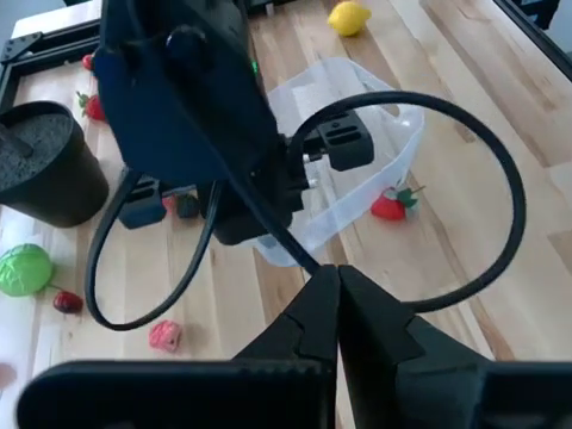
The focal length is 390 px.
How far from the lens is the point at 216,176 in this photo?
0.566 ft

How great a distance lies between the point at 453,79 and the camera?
0.46 m

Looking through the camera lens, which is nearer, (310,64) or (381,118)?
(381,118)

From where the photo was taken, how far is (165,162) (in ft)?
0.55

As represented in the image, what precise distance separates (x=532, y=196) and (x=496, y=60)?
0.20 m

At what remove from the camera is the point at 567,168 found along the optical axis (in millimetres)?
366

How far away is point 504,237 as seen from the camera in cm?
34.1

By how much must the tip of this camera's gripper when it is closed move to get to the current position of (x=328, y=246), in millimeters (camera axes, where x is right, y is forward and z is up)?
(25, 264, -10)

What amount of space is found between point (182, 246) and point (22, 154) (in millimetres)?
181

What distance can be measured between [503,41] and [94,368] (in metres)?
0.58

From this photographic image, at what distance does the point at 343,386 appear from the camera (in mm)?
303

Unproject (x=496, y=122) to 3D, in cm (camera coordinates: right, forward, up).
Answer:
(23.2, 41.2, 10.2)

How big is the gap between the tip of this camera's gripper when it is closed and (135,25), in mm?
112

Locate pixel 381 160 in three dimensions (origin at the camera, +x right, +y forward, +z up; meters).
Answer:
(0.103, 0.410, 0.058)

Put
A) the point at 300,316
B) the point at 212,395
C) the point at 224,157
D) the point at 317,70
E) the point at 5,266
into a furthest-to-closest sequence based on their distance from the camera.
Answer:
the point at 317,70 → the point at 5,266 → the point at 224,157 → the point at 300,316 → the point at 212,395

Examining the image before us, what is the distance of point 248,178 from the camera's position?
173 millimetres

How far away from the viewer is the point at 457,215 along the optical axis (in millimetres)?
363

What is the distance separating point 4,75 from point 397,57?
591 millimetres

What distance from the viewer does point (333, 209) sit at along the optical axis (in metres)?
0.35

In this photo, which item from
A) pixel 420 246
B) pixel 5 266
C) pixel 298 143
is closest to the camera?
pixel 298 143

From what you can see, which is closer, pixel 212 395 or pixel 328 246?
pixel 212 395

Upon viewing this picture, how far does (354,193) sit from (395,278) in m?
0.08

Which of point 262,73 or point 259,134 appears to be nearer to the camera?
point 259,134

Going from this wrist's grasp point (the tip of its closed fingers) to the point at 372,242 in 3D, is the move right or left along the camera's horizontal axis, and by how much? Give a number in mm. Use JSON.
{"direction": "right", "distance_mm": 66}

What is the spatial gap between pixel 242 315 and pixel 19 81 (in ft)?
1.81

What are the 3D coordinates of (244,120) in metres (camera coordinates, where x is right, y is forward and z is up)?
(-0.017, 0.164, 0.039)

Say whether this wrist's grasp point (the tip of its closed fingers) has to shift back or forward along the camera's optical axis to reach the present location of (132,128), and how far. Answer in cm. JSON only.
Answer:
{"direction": "forward", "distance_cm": 4.8}
